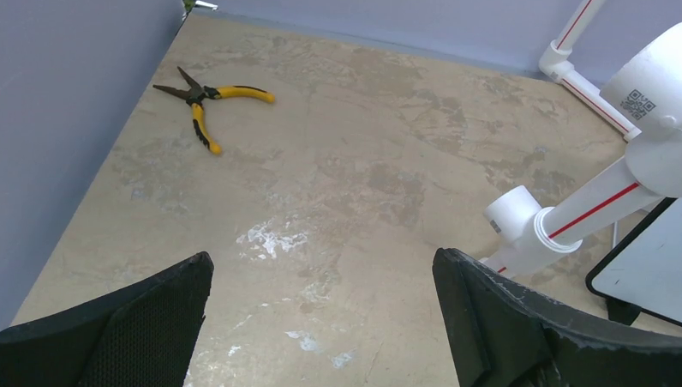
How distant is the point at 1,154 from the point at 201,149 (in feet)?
0.612

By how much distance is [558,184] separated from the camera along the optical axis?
482mm

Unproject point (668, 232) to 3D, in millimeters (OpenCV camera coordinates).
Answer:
(303, 36, 329)

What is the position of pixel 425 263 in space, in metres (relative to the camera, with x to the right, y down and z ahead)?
(0.096, 0.079, 0.418)

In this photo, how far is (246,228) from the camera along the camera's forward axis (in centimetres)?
42.3

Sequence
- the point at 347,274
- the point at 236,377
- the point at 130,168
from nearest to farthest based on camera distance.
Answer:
the point at 236,377 → the point at 347,274 → the point at 130,168

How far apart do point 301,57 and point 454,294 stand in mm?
503

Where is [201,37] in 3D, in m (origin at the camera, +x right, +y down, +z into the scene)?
(-0.212, -0.237, 0.562)

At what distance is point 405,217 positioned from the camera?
443 millimetres

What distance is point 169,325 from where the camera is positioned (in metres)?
0.103

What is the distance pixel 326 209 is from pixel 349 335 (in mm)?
145

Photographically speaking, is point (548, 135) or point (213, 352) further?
point (548, 135)

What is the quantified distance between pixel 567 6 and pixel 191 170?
1.825ft

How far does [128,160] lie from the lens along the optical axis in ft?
1.490

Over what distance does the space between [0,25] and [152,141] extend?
174mm

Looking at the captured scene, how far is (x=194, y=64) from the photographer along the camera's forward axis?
53.4 centimetres

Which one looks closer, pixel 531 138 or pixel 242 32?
pixel 531 138

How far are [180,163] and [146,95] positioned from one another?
0.406ft

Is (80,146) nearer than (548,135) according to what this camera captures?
Yes

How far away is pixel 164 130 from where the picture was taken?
0.478 m

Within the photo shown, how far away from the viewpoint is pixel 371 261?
41.4 cm

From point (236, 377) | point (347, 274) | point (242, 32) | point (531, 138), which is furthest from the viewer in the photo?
point (242, 32)

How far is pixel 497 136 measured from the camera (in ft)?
1.687
